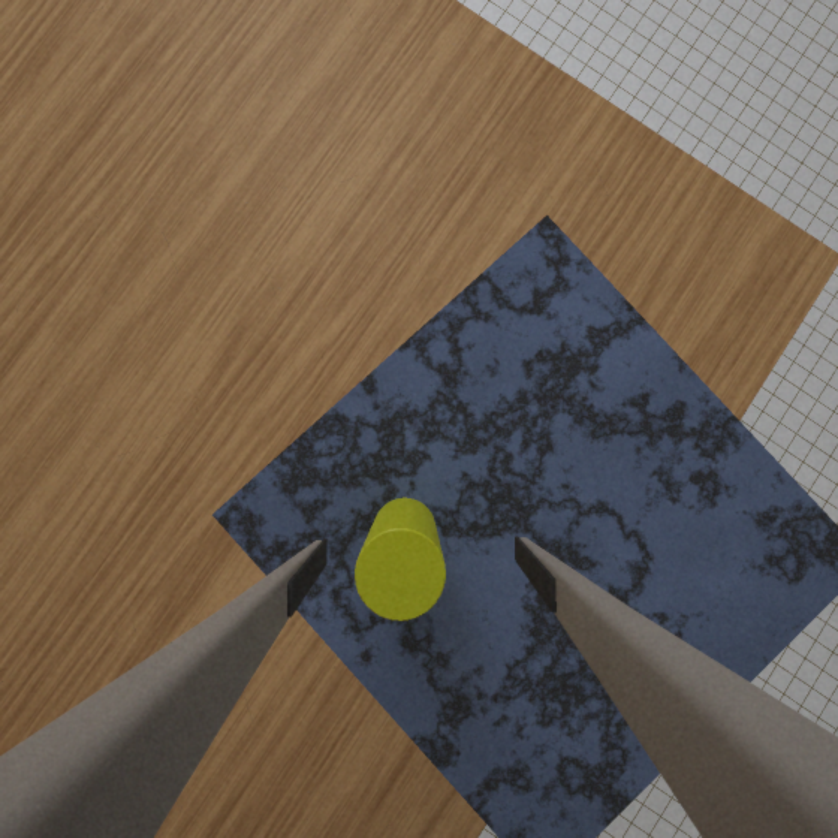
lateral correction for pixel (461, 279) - right
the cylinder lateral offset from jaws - left: 0.9 centimetres
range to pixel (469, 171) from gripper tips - 25.3 centimetres
